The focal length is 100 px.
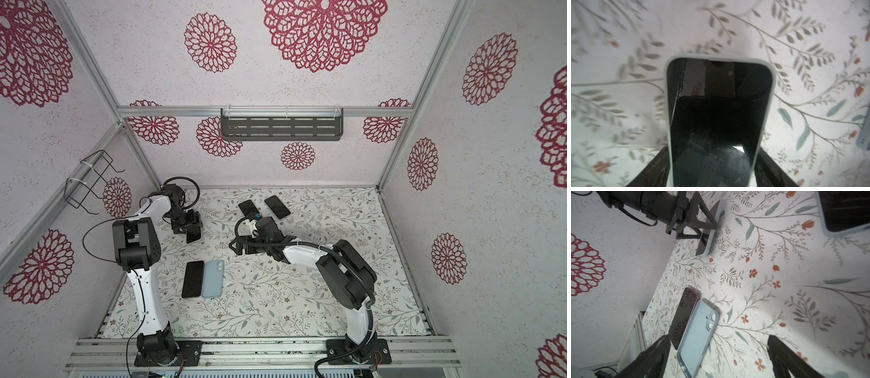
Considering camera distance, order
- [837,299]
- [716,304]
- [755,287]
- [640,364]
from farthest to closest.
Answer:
1. [716,304]
2. [755,287]
3. [837,299]
4. [640,364]

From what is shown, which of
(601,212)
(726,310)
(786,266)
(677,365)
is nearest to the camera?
(786,266)

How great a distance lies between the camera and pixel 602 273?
39.9 centimetres

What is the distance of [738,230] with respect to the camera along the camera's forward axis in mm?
248

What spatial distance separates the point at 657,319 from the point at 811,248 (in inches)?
18.57

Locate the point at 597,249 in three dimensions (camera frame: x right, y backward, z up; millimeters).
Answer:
(-433, -370, 107)

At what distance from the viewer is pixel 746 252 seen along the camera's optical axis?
0.714 ft

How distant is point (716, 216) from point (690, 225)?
92 mm

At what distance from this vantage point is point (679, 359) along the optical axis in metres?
0.262

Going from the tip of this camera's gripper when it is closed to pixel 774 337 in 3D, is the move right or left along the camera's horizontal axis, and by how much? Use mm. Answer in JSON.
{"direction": "right", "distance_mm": 47}

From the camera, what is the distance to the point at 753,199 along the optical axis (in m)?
0.243

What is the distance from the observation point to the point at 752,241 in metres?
0.216

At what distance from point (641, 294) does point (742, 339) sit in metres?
0.539

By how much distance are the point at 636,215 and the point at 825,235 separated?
56.3 centimetres

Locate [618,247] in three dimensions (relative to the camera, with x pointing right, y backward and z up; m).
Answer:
(-0.390, -0.402, 0.126)

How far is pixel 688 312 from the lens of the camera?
27.3cm

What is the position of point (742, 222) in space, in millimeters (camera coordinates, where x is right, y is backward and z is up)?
(53, -247, 132)

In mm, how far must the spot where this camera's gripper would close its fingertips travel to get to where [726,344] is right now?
117

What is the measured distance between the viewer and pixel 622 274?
17.34 inches

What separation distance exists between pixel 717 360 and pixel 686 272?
0.822ft

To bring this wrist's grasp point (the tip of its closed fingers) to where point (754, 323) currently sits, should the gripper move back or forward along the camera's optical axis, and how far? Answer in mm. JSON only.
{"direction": "forward", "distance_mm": 79}

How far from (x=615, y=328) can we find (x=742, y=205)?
714mm

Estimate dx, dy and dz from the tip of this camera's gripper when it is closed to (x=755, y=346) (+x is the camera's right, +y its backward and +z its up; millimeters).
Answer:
(57, -69, -45)

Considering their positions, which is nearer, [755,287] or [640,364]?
[640,364]

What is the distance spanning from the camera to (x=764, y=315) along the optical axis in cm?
16.7

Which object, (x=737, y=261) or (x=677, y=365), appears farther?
(x=677, y=365)

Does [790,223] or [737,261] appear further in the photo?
[737,261]
